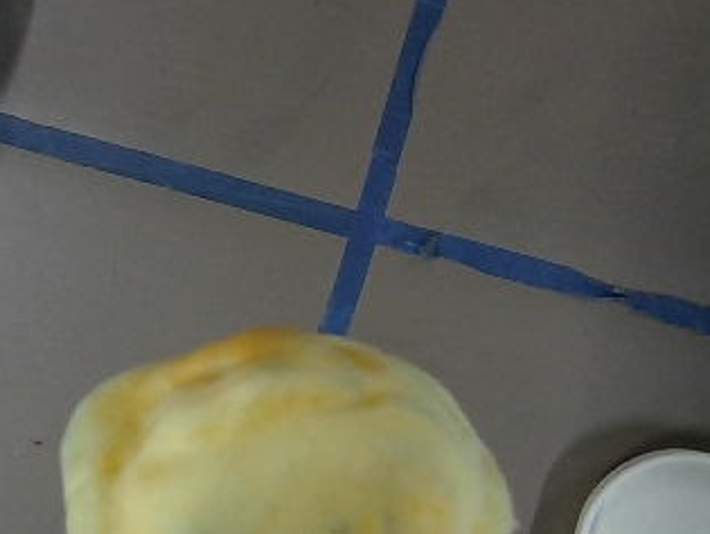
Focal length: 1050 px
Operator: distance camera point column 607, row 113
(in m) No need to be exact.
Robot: 0.37 m.
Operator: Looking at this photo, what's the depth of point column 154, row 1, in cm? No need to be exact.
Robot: 35 cm.
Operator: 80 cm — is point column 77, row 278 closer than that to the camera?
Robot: Yes.
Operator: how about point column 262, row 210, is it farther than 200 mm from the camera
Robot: Yes.
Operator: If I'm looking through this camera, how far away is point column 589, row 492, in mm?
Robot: 399 mm.
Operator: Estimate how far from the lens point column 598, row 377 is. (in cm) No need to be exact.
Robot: 39 cm.
